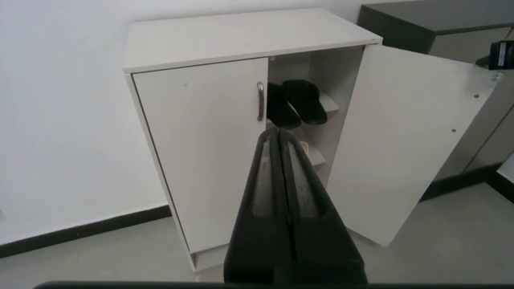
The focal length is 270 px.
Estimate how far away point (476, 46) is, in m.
0.625
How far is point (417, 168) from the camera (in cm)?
64.4
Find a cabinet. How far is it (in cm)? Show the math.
Position in the image: (241, 36)
Endpoints: (149, 148), (481, 105)
Apparent size = √((481 − 149)² + (148 − 105)²) = 335 px
Actual size ≈ 63.9 cm
Depth = focal length × actual size ÷ apparent size = 270 × 63.9 ÷ 335 = 51.5 cm
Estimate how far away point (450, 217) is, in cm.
108.5
